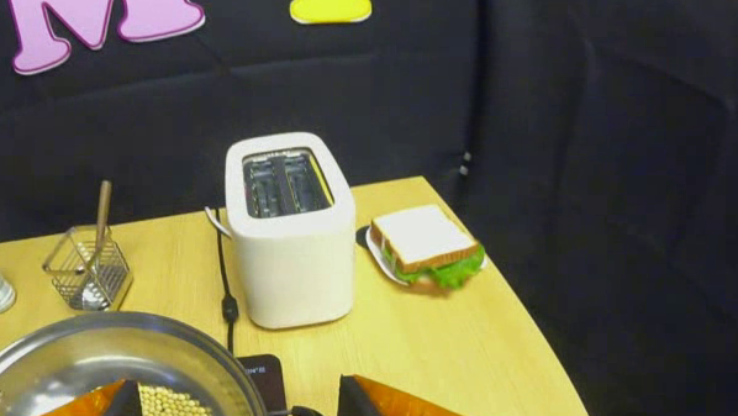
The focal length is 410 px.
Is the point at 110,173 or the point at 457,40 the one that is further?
the point at 457,40

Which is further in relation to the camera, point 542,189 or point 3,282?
point 542,189

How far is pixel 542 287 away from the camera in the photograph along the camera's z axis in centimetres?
98.3

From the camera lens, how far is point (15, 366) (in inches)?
8.30

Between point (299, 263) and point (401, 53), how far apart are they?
608mm

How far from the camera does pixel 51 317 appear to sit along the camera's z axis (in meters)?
0.41

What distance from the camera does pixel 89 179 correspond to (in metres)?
0.66

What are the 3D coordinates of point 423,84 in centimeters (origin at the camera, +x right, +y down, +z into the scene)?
(13.8, -30.5, 85.1)

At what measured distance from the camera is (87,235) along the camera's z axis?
20.22 inches

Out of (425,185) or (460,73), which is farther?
(460,73)

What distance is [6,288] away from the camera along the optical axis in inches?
16.11

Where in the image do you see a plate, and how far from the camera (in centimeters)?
[383,266], 52.4 centimeters

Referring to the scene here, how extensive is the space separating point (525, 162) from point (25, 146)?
3.625 feet

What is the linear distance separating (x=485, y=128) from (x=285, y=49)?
20.82 inches

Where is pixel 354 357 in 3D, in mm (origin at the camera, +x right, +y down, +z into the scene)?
(-6, 185, 412)

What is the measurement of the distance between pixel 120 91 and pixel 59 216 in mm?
357

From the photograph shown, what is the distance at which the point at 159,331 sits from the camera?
267 mm

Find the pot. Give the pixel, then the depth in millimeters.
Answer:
[84,353], 259 millimeters

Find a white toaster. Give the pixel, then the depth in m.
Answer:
(291,230), 0.360 m

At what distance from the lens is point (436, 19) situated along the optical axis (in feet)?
2.53
